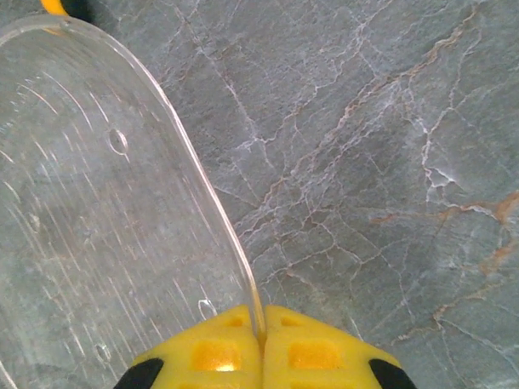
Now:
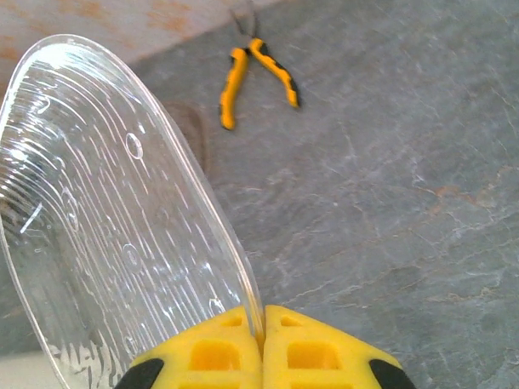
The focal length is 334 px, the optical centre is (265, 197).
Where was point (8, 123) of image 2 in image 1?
out of view
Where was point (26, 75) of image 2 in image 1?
moved
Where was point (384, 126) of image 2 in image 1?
[323, 36]
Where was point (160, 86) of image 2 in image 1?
out of view
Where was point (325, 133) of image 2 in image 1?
[172, 88]
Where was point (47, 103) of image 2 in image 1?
moved
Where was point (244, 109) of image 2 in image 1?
out of view
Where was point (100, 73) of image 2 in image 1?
moved
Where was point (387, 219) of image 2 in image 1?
[376, 298]
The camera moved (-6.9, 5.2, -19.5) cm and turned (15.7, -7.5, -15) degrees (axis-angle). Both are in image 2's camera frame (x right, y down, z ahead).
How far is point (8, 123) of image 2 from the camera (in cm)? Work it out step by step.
Same point in image 1: out of view, so can't triangulate
Depth ~ 12.5 cm
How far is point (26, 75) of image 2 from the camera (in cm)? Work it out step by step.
Same point in image 1: it moved, so can't triangulate
Depth ~ 11.8 cm
